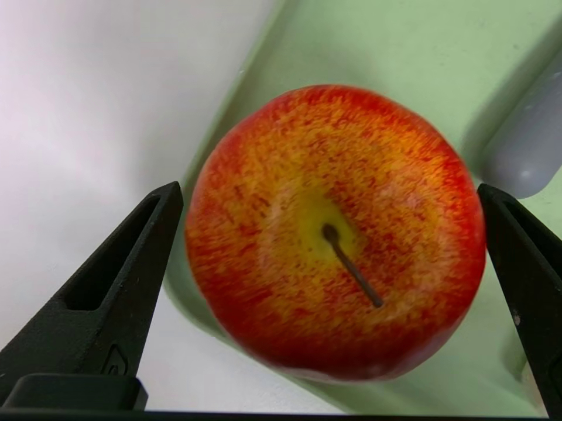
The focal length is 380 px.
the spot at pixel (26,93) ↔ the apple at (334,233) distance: 15 cm
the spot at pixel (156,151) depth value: 16 cm
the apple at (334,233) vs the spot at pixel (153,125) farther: the spot at pixel (153,125)
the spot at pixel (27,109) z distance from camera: 16 cm
